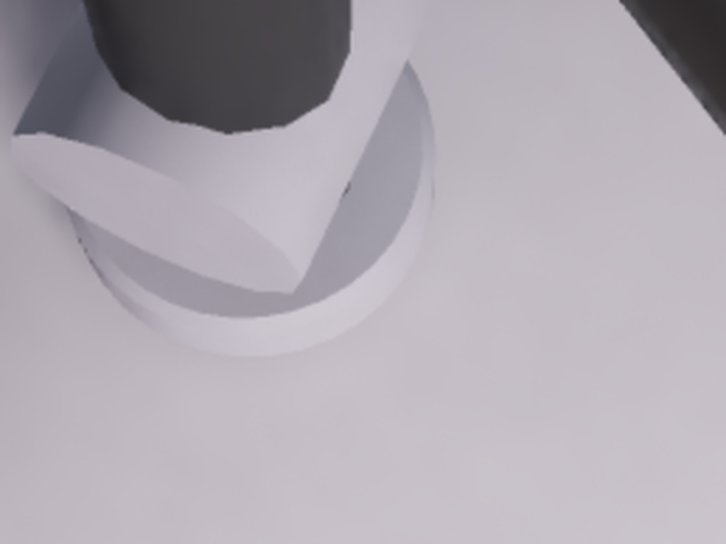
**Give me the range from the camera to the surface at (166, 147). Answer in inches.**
23.7 inches.

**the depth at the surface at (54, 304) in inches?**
29.3 inches.

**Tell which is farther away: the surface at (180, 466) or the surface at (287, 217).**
The surface at (180, 466).

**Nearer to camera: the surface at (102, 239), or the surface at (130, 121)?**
The surface at (130, 121).

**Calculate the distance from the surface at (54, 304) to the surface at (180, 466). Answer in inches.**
2.6 inches.

